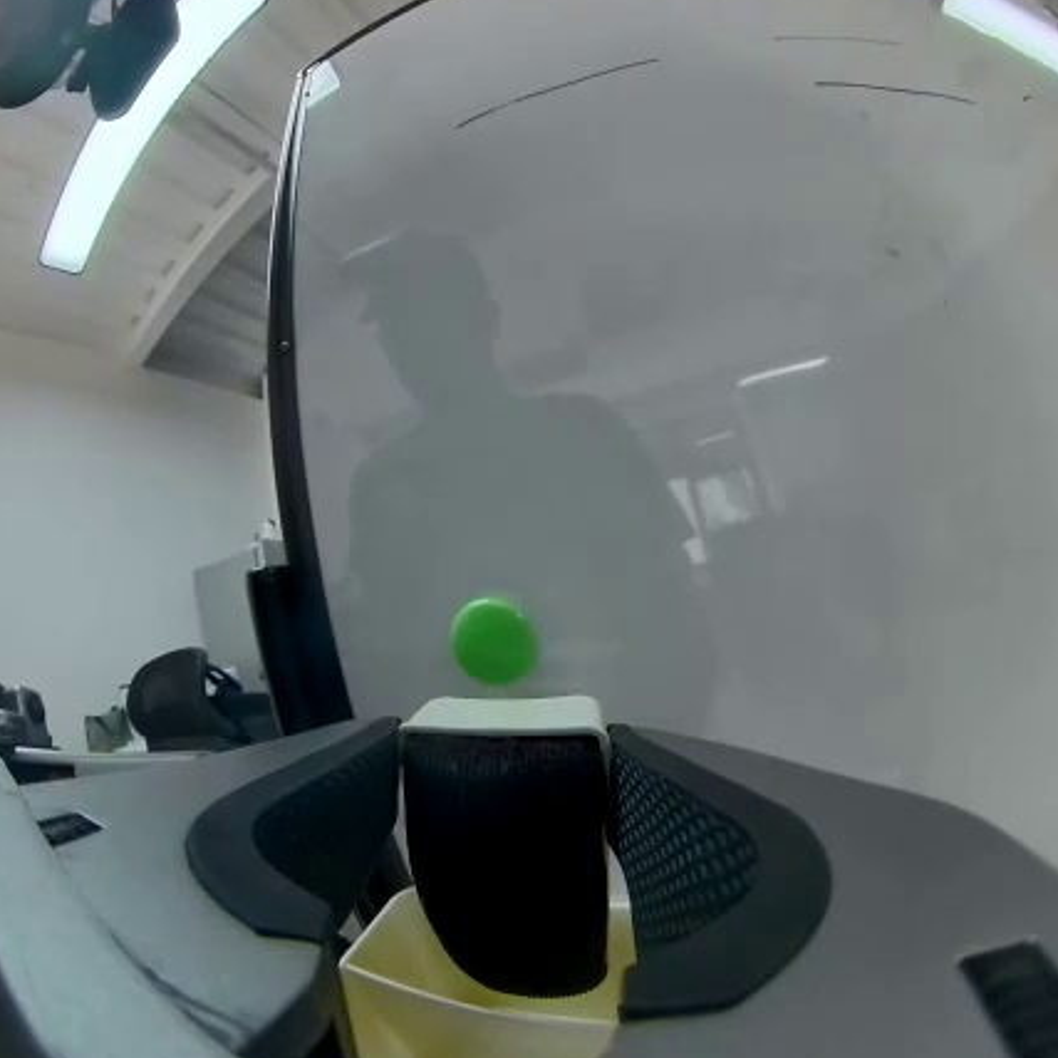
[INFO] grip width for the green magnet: 3.1 centimeters
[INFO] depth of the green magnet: 13.2 centimeters
